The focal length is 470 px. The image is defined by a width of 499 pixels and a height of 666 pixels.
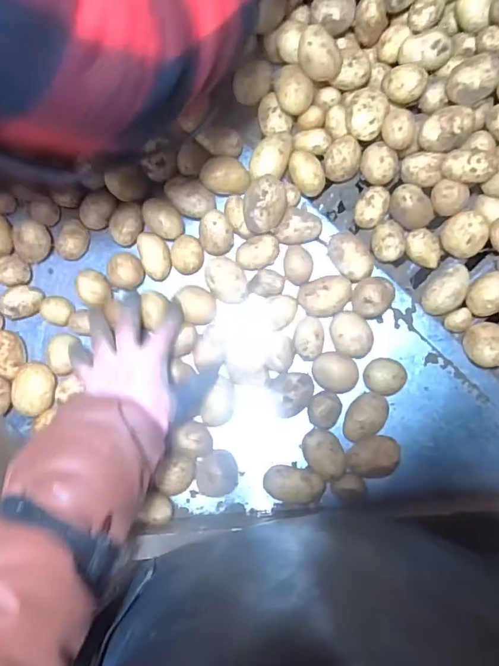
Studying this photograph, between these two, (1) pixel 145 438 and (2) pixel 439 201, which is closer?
(1) pixel 145 438

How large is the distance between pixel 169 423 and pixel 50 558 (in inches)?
6.22

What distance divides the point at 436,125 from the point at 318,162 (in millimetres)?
126

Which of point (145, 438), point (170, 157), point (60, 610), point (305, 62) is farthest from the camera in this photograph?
point (170, 157)

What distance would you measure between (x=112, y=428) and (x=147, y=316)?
0.166 metres

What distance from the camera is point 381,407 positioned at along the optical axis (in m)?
0.527

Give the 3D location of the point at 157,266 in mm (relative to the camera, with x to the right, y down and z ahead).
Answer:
(-105, -76, 534)

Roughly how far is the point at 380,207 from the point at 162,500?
400mm

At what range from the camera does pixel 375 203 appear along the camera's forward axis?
1.716ft

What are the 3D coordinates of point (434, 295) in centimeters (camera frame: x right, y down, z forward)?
(20.4, -4.1, 51.5)

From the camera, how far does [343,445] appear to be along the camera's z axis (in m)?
0.521

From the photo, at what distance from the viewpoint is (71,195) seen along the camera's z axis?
54.7 cm

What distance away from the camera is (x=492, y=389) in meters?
0.530

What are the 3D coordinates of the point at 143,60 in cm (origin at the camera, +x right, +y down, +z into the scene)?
(-5.6, -14.5, 24.9)

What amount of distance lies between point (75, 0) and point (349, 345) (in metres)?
0.388

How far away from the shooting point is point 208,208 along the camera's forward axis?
0.525 meters

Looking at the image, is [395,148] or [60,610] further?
[395,148]

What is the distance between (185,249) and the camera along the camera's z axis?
531 millimetres

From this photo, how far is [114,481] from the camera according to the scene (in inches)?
14.42

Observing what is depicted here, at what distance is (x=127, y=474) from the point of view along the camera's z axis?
14.68 inches

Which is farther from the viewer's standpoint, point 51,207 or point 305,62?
point 51,207

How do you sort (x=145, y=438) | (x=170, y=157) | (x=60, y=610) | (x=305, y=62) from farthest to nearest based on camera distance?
(x=170, y=157) → (x=305, y=62) → (x=145, y=438) → (x=60, y=610)

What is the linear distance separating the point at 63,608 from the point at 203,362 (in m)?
0.260
